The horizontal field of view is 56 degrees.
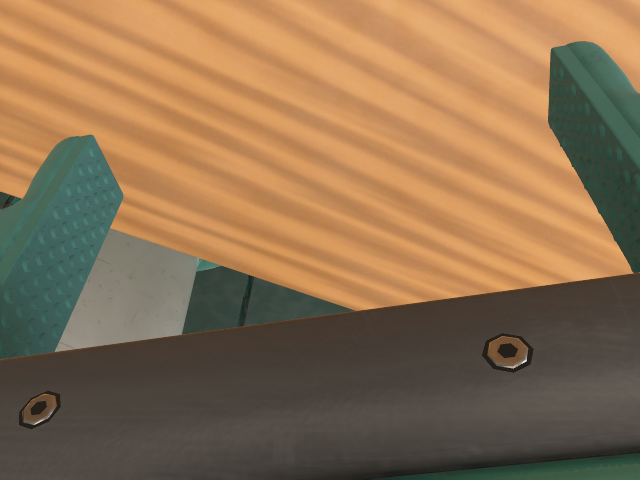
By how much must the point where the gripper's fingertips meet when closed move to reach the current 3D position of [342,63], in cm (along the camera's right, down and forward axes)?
(1.2, -6.0, 15.1)

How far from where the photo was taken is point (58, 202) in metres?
0.131

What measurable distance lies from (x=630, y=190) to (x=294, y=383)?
2.84 inches

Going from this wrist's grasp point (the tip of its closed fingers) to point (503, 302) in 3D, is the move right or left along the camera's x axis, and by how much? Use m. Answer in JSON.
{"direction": "right", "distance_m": 0.020}

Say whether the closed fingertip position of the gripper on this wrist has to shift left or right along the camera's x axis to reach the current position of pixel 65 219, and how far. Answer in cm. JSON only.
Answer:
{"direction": "left", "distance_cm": 5.6}

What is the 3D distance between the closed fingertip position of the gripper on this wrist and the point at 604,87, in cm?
6.5

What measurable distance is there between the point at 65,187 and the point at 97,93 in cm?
19.7

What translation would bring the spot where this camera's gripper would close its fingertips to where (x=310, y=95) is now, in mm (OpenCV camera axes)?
(-4, -47, 162)

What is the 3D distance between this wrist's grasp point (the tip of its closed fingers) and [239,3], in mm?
160

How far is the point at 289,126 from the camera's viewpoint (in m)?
0.324

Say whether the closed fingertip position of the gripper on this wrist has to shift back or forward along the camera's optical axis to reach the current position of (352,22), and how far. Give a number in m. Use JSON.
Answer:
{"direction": "forward", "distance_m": 0.137}

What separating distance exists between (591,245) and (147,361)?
0.364 metres

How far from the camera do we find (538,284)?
0.401m

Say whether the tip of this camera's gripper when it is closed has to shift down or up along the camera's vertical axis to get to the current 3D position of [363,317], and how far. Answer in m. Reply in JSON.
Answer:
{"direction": "down", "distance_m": 0.036}

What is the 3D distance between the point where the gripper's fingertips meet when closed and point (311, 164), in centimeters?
19.1

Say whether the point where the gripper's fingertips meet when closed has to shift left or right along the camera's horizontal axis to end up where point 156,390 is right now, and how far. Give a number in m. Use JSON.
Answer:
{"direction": "left", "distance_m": 0.017}

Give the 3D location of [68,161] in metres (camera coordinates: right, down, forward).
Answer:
(-0.059, -0.018, 0.142)

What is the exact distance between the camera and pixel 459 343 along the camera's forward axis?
62 millimetres

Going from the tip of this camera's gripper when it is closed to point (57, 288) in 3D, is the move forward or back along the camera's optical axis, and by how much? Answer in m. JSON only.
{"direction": "back", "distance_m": 0.025}

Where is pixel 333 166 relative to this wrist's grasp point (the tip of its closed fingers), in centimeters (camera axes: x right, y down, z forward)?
(0.8, -1.4, 19.1)
